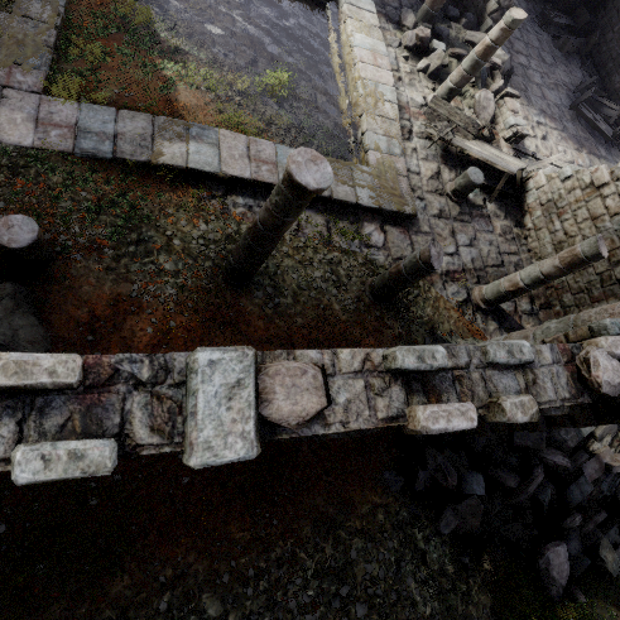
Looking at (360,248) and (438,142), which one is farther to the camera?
(438,142)

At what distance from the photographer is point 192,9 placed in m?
10.7

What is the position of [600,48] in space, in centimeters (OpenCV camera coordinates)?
(1492, -1345, 1996)

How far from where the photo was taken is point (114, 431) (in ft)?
9.25

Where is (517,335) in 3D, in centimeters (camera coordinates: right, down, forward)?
(361, 43, 703)

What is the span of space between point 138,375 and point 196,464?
2.53 feet

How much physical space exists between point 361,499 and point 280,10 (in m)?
13.6

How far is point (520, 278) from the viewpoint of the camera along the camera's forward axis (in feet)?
32.0

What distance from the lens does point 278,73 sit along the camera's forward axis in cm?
1114

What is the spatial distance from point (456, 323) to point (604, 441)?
4.34 meters

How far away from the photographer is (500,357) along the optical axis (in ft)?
13.9

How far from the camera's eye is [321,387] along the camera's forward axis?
11.2 feet

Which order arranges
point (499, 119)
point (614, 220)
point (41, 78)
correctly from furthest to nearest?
point (499, 119)
point (614, 220)
point (41, 78)

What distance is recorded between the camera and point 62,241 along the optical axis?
695 cm

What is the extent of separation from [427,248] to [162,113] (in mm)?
6590

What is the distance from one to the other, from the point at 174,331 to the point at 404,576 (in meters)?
5.97

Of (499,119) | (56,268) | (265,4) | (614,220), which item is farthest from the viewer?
(499,119)

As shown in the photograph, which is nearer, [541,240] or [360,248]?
[360,248]

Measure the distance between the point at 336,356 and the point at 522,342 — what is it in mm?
2264

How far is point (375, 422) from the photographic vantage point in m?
3.59

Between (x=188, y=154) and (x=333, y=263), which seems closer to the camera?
(x=188, y=154)

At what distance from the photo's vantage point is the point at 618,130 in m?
17.1

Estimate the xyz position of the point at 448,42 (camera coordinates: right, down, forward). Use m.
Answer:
(4.96, -9.56, 13.91)
